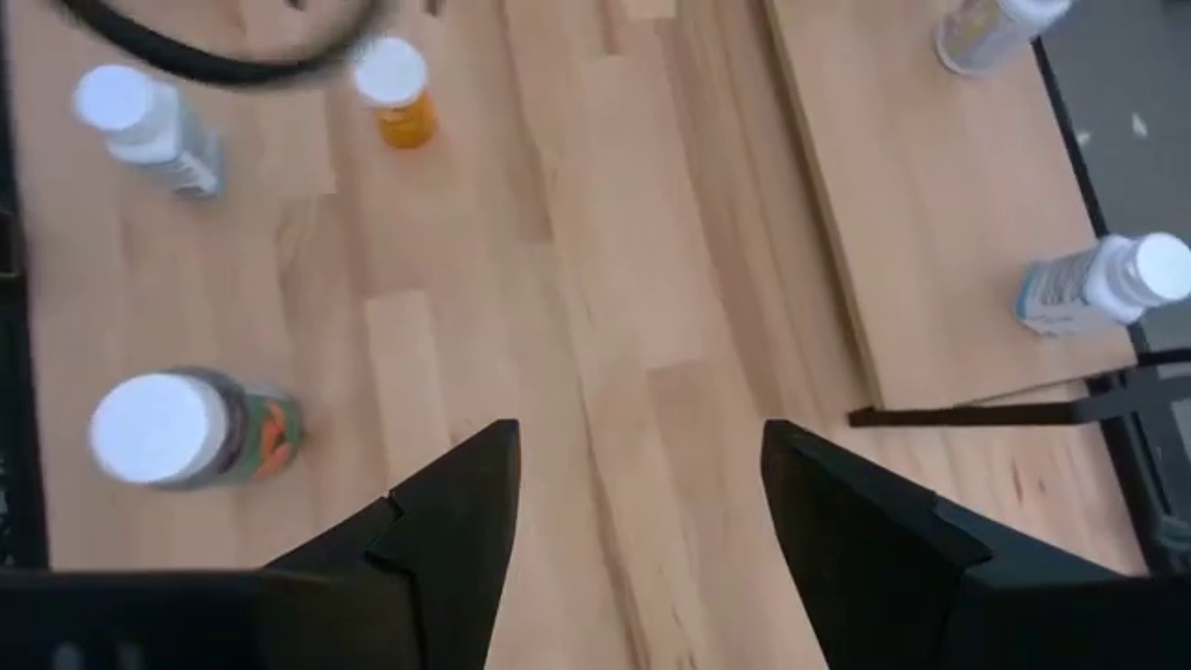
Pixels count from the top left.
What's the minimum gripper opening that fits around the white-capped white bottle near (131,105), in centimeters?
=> 5.0
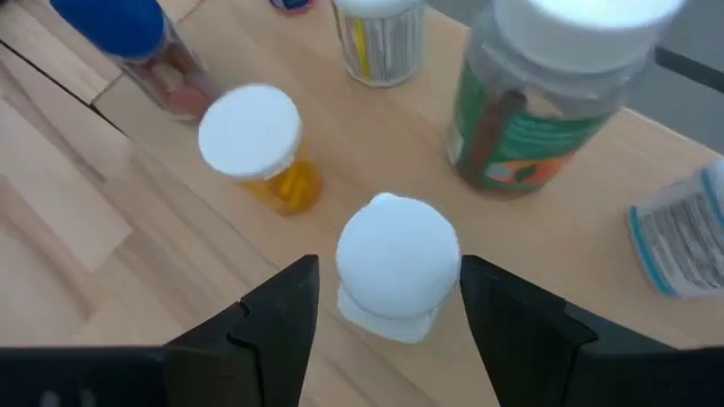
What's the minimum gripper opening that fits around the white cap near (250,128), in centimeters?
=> 4.6
